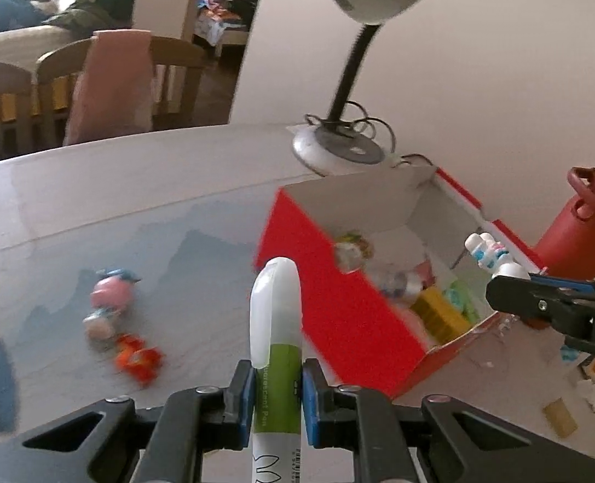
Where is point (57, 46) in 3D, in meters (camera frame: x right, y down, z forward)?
(-0.983, -0.843, 1.360)

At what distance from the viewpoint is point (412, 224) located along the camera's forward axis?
584mm

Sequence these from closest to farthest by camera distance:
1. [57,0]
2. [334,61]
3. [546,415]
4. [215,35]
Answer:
1. [546,415]
2. [334,61]
3. [57,0]
4. [215,35]

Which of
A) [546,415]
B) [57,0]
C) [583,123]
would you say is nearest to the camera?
[546,415]

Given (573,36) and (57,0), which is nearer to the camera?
(573,36)

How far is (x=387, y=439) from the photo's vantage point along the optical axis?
76mm

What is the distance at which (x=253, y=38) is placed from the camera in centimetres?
108.7

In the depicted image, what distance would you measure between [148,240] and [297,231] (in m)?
0.171

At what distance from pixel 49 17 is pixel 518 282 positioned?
2258mm

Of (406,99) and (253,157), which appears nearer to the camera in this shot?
(253,157)

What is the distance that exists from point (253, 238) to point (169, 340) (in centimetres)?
17.2

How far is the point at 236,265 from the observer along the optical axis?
43.5cm

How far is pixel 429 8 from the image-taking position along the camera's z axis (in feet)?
2.238

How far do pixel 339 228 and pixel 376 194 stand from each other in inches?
2.44

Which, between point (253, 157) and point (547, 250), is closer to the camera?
point (547, 250)

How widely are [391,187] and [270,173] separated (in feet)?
0.609

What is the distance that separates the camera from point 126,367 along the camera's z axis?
0.298m

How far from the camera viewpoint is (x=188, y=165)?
55.2cm

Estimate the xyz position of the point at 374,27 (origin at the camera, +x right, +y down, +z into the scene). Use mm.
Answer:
(119, -327, 558)

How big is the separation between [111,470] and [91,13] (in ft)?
6.252

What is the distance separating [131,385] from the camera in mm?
297

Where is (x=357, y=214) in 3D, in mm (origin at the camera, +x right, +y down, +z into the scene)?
(73, -34, 494)

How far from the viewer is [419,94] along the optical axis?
2.504 feet
